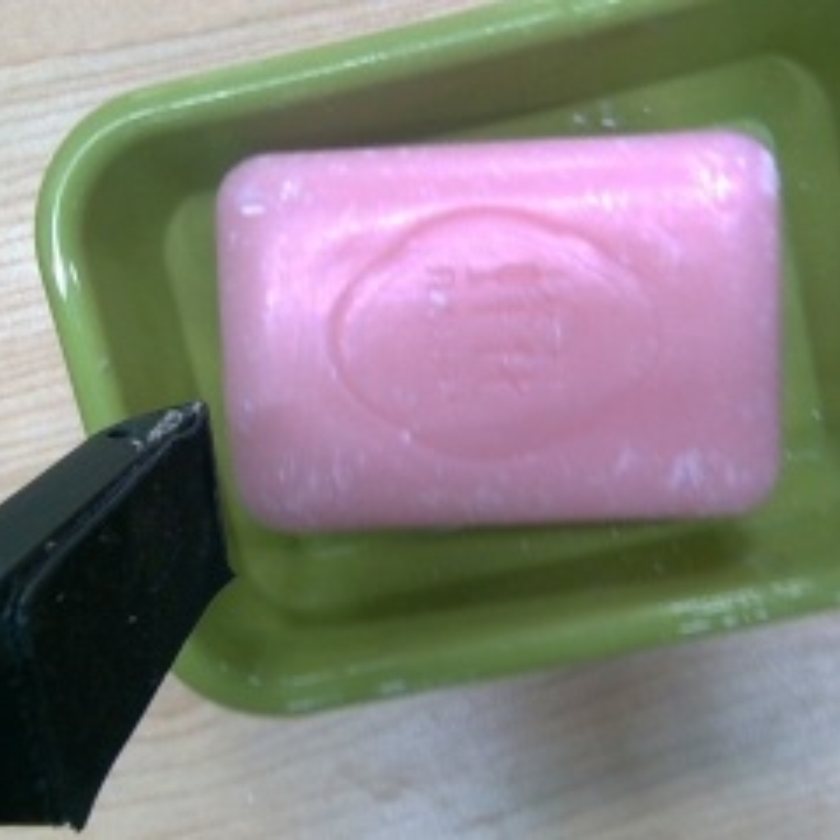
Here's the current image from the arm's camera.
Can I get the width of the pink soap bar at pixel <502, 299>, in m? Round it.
0.05 m or so.
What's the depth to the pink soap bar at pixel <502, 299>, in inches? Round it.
4 in from the camera.
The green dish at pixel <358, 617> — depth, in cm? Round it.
Around 12 cm.
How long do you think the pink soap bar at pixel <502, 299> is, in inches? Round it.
It measures roughly 3 in.
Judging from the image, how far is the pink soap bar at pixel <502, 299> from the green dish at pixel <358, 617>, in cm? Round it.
Around 6 cm.
